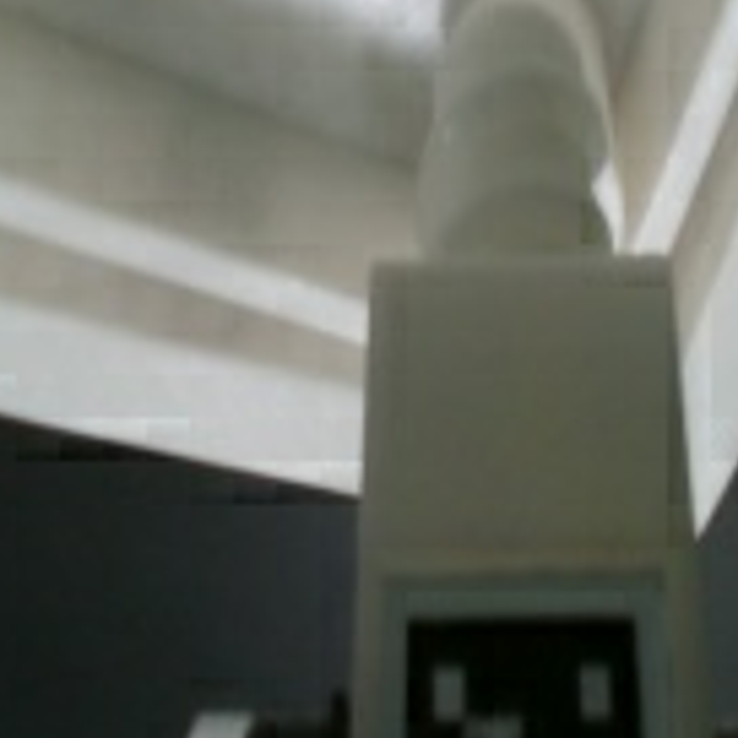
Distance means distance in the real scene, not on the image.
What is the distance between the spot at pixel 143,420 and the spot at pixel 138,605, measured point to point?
approx 9.0 centimeters
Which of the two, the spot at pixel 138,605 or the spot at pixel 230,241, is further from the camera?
The spot at pixel 138,605, it's more distant.
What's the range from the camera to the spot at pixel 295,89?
Looks like 17.8 centimeters.
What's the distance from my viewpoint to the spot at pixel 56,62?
Looks like 17.4 centimeters.
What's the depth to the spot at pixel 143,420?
Maybe 18.2 centimeters.
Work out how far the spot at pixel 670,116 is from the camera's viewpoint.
It's 15.1 centimeters away.
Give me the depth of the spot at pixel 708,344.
It's 16.2 centimeters away.
